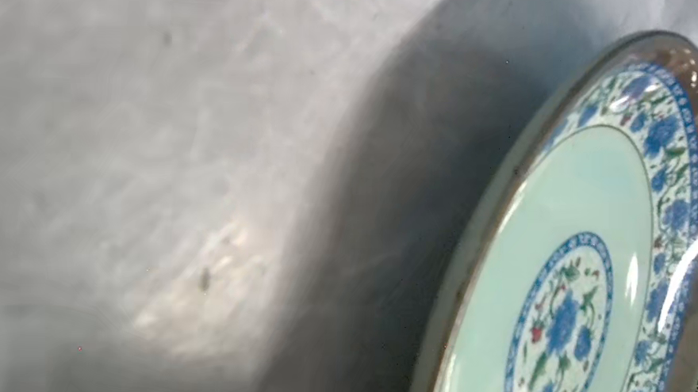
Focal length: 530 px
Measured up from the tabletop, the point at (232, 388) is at 0.000 m.
